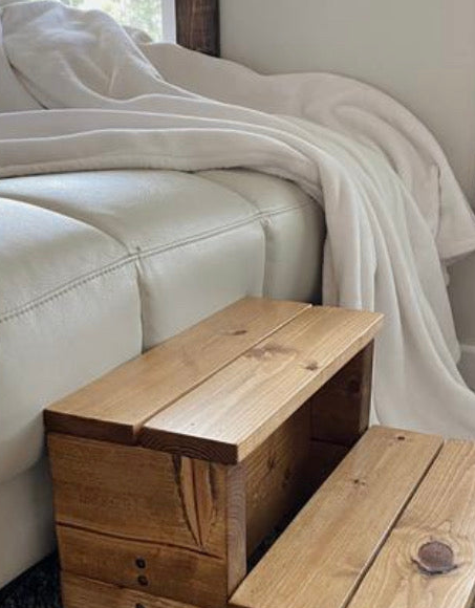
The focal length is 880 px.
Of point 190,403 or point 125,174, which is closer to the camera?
point 190,403

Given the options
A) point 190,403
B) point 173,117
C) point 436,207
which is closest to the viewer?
point 190,403

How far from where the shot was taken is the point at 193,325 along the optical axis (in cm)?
117

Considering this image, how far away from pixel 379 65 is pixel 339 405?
0.95m

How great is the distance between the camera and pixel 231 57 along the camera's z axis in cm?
206

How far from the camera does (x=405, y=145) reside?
1.83 m

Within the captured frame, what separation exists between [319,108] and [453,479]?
3.16 feet

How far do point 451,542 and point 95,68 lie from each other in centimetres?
116

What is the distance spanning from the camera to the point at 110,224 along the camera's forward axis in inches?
41.9

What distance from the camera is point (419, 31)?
1866 mm

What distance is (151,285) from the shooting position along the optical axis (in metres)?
1.07

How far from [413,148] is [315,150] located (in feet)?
1.50

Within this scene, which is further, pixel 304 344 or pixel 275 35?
pixel 275 35

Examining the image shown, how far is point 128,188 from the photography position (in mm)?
1178

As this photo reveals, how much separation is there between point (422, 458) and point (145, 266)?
452mm

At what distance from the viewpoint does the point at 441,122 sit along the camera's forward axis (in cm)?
189

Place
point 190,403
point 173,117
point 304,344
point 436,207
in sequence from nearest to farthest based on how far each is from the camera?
point 190,403 → point 304,344 → point 173,117 → point 436,207

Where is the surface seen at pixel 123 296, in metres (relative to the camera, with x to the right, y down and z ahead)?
(-0.13, -0.01, 1.02)

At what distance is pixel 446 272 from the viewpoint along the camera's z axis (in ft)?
6.22

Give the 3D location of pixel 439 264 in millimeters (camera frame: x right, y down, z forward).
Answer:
(406, -78, 1759)

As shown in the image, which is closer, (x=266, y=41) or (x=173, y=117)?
(x=173, y=117)

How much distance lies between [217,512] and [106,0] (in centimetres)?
171

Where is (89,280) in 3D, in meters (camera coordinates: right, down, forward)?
(-0.16, -0.03, 0.98)
